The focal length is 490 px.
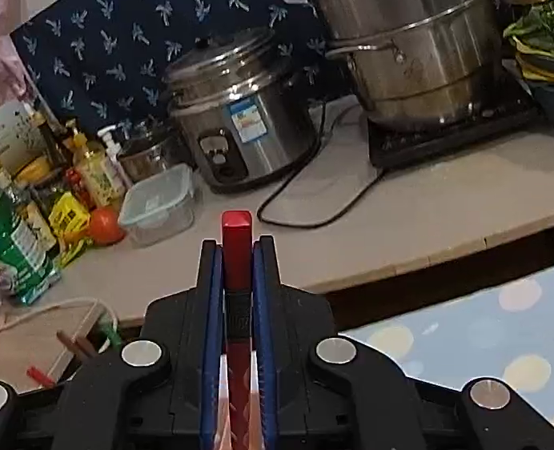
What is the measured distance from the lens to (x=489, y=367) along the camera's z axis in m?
0.438

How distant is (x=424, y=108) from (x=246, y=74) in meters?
0.315

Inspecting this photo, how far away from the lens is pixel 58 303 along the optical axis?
834 millimetres

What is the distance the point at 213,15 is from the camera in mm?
1024

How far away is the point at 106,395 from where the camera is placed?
0.227ft

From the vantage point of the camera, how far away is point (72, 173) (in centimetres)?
108.3

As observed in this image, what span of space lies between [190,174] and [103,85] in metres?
0.446

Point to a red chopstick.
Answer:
[238, 396]

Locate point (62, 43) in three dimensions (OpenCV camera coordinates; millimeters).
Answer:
(-545, -447, 1115)

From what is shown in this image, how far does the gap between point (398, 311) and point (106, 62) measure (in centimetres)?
92.0

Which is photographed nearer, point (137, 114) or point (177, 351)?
point (177, 351)

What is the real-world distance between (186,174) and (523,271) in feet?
2.066

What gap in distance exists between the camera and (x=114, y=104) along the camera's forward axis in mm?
1214

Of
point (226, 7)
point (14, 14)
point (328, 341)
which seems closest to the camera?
point (328, 341)

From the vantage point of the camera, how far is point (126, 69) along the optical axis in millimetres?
1140

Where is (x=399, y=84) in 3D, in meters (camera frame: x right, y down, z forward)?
(0.183, -0.201, 0.694)

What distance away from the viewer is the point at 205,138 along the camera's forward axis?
0.869 meters
